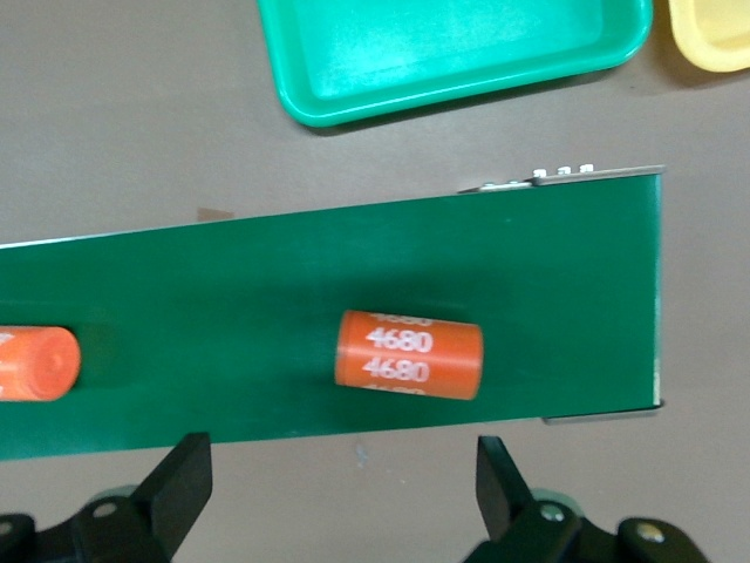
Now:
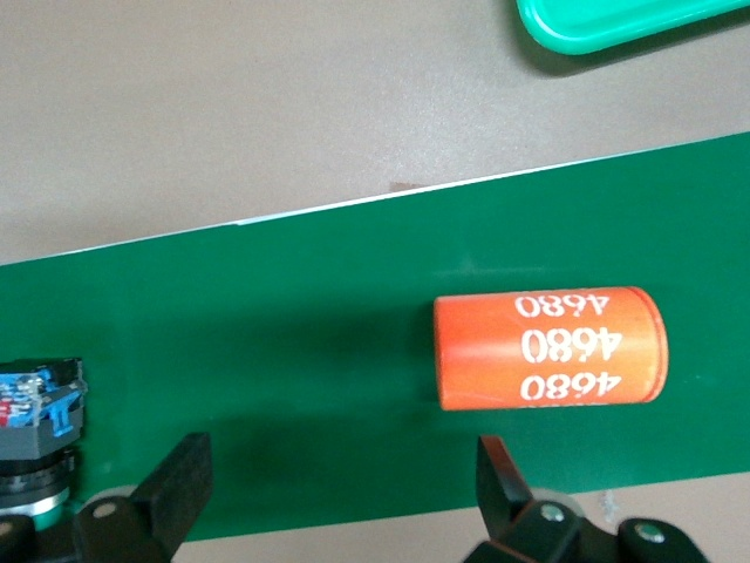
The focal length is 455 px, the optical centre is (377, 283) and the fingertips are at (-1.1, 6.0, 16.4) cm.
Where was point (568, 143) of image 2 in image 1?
[329, 187]
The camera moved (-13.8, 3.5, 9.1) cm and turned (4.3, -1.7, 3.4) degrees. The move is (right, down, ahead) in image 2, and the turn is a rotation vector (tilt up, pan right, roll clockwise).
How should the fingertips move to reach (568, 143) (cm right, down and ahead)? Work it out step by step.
Same point in image 1: (329, 187)
Lens distortion: small
With the camera's turn undone = (329, 187) rotated by (-4.3, 1.7, -3.4) degrees = (339, 225)
Parallax in x = 339 - 568 = -229 px
Pixels from centre = 339 - 377 = -38 px
Depth = (focal length * move right - pixels from centre * move ahead) / parallax = (455 * (-13.8) - (-38) * 9.1) / (-229) = (-6279 - (-345.8)) / (-229) = -5933.2 / (-229) = 25.9 cm
Right of the camera = (x - centre x) * depth / focal length = (568 - 377) * 25.9 / 455 = 10.9 cm
Down from the camera = (y - centre y) * depth / focal length = (143 - 283) * 25.9 / 455 = -8.0 cm
Offset = (right, down, depth) - fingertips = (10.9, -8.0, 25.9) - (-1.1, 6.0, 16.4) = (12.0, -14.0, 9.5) cm
Between the fingers? no
